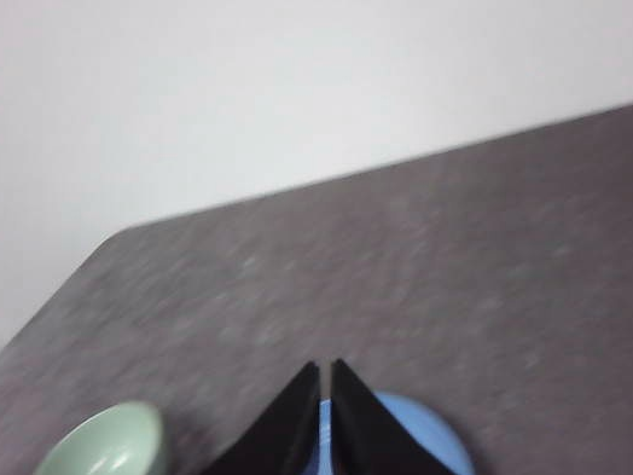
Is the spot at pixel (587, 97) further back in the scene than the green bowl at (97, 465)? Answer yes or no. Yes.
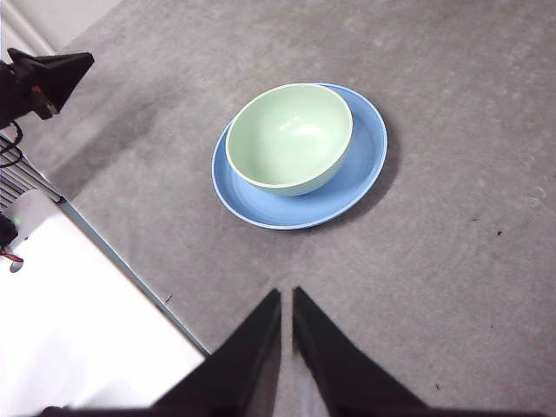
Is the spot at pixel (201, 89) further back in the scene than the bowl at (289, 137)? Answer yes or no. Yes.
